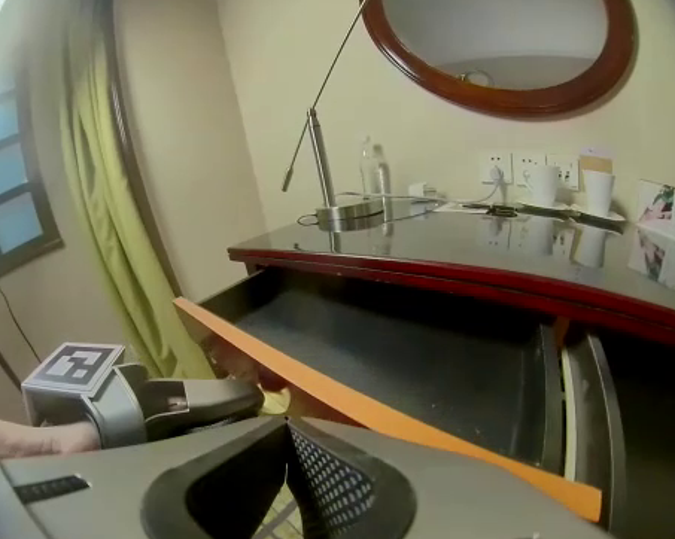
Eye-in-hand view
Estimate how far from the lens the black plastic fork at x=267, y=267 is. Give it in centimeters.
Can't see any black plastic fork
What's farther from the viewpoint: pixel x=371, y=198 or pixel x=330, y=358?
Pixel x=371, y=198
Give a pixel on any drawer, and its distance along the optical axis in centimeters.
x=417, y=349, 26.1 cm
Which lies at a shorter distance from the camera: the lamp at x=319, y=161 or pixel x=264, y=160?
The lamp at x=319, y=161
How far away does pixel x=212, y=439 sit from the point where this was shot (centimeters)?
6.2 cm
